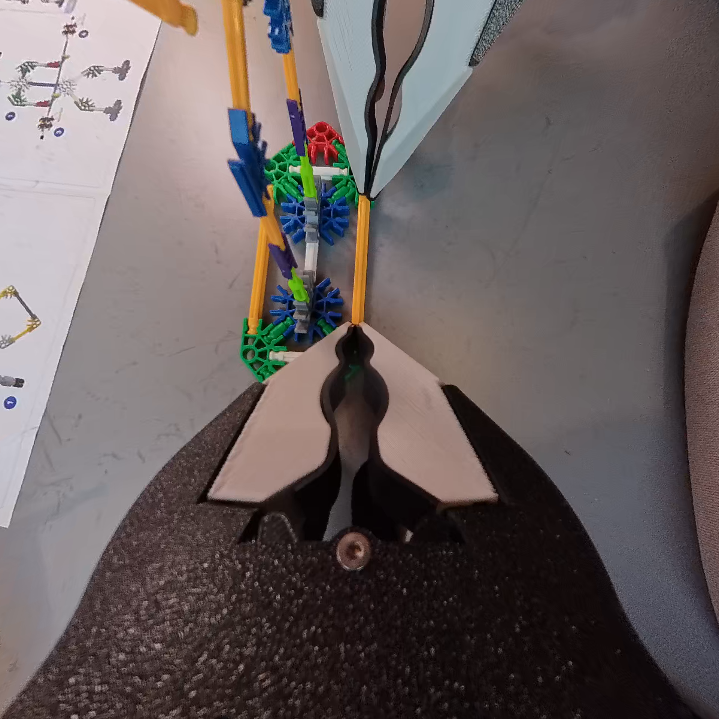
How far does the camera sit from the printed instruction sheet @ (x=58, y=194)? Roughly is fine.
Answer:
183 millimeters
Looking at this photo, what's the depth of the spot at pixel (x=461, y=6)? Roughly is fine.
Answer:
103 millimeters
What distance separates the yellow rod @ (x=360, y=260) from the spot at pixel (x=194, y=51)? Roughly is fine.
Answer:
188 millimeters
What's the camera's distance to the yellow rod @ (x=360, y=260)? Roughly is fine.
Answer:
159 millimeters
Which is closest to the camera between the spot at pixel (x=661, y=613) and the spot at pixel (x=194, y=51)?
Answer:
the spot at pixel (x=661, y=613)
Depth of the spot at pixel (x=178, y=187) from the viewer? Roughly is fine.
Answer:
181 millimeters
